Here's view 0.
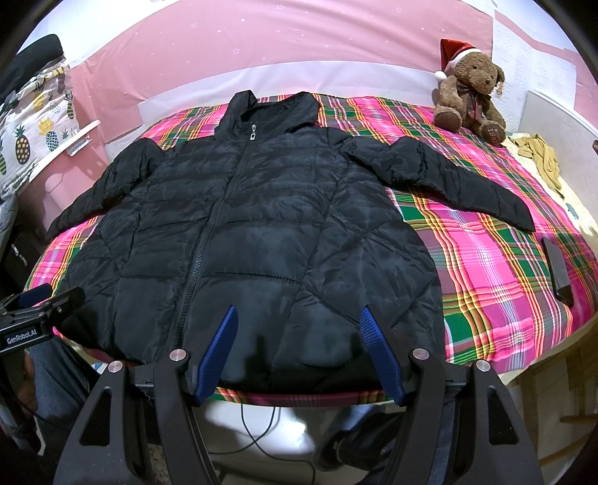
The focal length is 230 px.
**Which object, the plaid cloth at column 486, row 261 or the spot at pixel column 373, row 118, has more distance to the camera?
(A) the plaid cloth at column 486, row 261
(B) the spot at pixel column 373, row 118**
(B) the spot at pixel column 373, row 118

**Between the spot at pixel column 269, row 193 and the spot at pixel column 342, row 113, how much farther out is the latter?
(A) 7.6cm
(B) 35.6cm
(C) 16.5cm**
(B) 35.6cm

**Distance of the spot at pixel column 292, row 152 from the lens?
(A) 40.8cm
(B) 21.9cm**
(A) 40.8cm

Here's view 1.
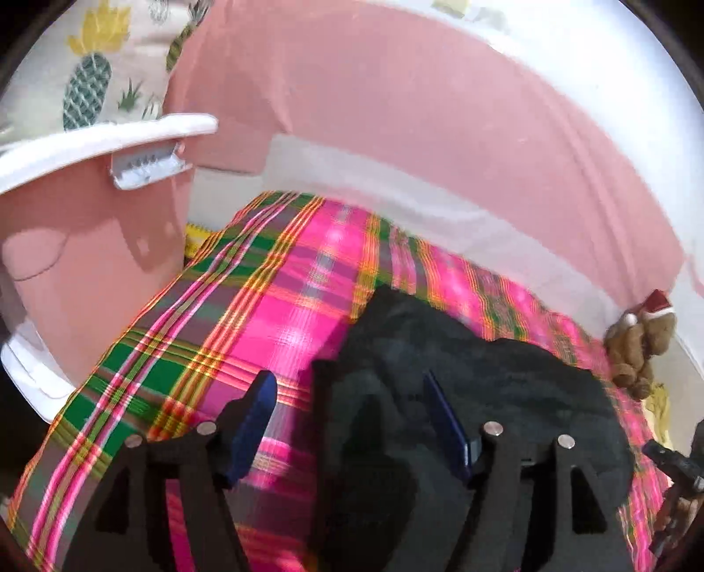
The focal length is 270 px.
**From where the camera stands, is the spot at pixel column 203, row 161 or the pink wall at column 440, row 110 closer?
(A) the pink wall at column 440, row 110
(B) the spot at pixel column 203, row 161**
(A) the pink wall at column 440, row 110

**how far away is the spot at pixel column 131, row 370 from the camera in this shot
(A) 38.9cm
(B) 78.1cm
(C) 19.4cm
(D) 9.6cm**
(C) 19.4cm

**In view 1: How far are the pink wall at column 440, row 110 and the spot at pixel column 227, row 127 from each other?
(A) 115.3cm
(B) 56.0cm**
(B) 56.0cm

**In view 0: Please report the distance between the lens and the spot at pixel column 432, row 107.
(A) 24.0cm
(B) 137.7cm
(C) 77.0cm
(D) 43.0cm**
(C) 77.0cm

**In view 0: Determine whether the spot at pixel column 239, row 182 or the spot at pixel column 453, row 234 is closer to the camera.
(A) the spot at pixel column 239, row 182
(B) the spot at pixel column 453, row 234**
(B) the spot at pixel column 453, row 234

